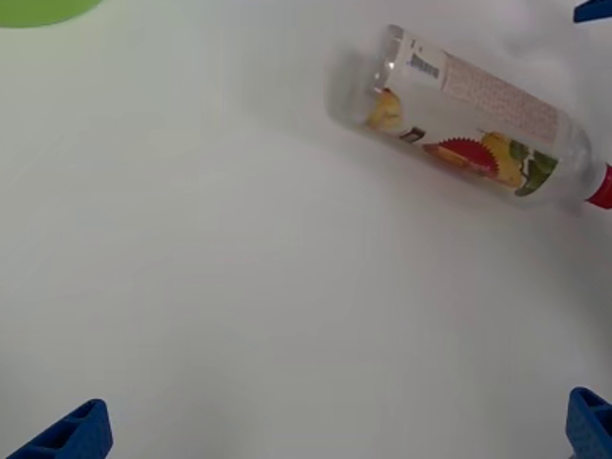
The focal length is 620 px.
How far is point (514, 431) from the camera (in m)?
0.385
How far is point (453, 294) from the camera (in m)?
0.411
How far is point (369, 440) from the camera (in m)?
0.349
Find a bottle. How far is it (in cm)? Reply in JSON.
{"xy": [440, 104], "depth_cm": 40.1}
